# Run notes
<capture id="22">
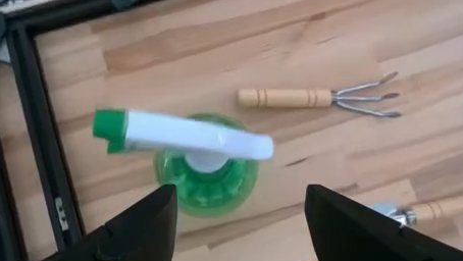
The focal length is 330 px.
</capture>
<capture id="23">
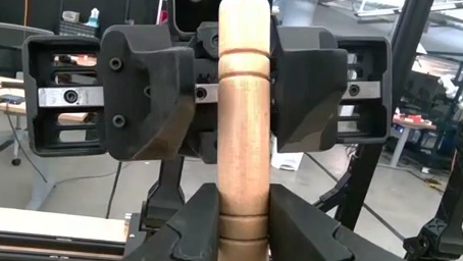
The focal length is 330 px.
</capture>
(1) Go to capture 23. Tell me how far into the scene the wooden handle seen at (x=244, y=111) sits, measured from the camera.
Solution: Approximately 9.6 cm.
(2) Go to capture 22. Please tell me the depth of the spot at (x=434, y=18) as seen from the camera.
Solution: Approximately 37.1 cm.
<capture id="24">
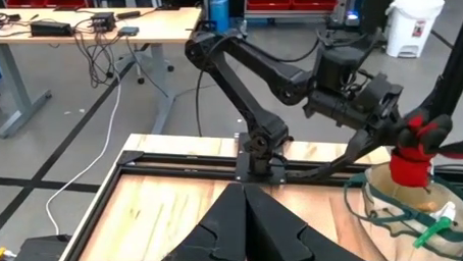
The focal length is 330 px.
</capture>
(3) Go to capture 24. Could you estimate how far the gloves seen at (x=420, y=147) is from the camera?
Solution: Approximately 57.9 cm.
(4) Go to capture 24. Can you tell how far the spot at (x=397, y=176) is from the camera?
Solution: Approximately 62.5 cm.
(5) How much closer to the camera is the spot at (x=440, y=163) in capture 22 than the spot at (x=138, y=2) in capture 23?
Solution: 414.3 cm.
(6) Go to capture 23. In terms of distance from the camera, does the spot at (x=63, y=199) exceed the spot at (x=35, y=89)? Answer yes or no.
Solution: Yes.
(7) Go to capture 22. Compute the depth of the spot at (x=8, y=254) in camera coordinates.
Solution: Approximately 26.4 cm.
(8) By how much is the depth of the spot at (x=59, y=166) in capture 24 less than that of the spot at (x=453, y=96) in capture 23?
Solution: 294.7 cm.
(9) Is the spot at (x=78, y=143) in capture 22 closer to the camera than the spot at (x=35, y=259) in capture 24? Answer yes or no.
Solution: Yes.
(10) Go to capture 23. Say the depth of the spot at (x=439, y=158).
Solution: Approximately 508.0 cm.
